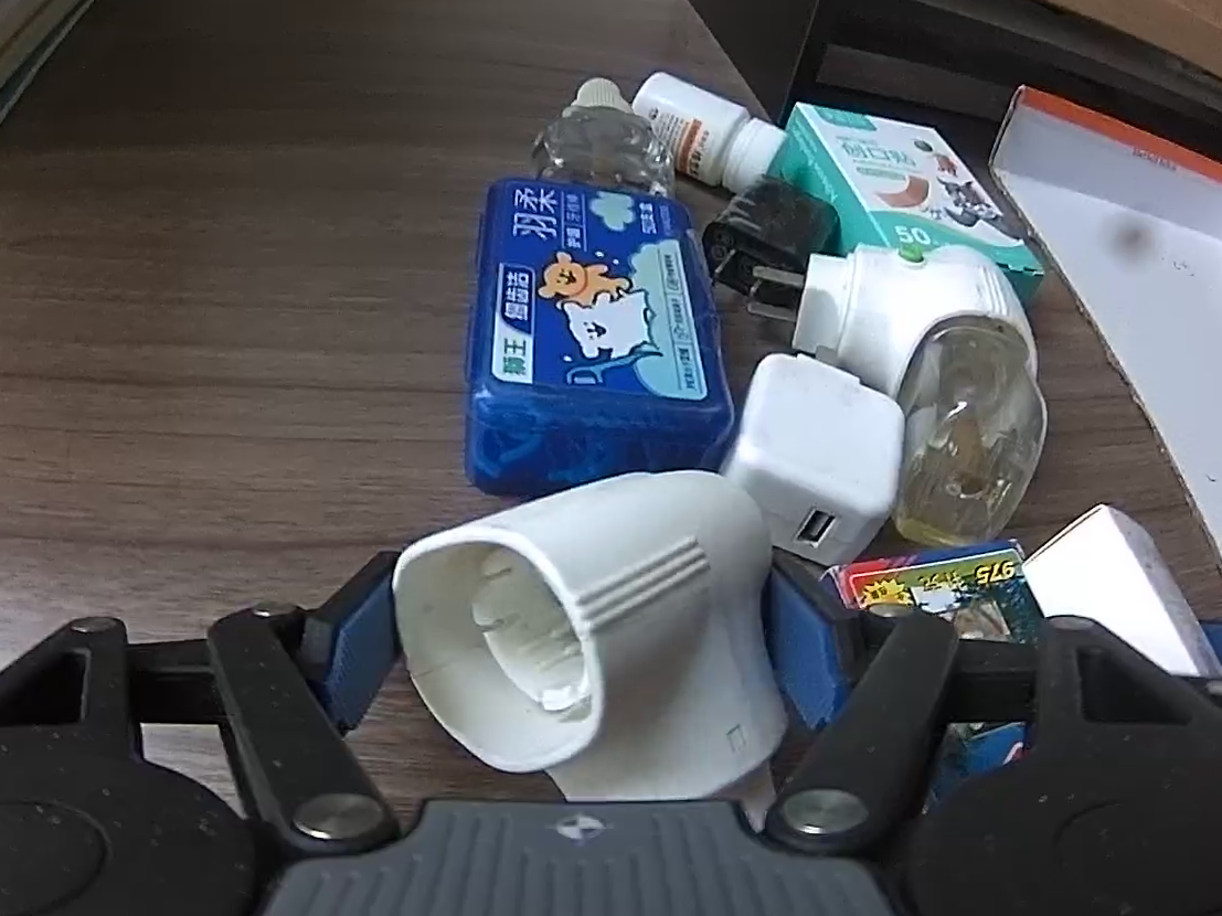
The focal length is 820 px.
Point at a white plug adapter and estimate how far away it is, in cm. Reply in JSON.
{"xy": [590, 650], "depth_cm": 10.8}
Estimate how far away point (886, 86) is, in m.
0.412
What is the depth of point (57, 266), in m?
0.218
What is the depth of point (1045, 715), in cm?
7.0
